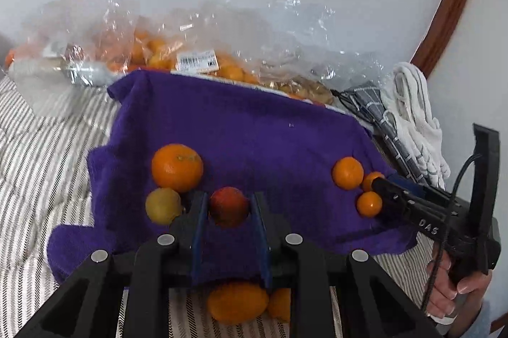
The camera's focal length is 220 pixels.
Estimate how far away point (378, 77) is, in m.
0.34
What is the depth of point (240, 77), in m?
0.31
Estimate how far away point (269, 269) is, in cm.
6.7
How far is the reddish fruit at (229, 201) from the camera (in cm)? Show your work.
Physical span ~ 2.3 cm
Edge pixels: (229, 186), (229, 227)
Span in pixels = 227 - 186 = 41 px
Depth = focal length * physical span / span in pixels = 220 * 2.3 / 41 = 12.3 cm
